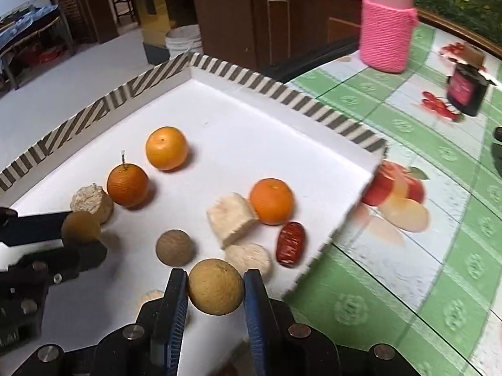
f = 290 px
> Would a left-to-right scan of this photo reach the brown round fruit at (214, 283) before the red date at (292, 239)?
yes
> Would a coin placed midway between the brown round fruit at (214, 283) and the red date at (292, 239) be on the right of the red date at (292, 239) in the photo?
no
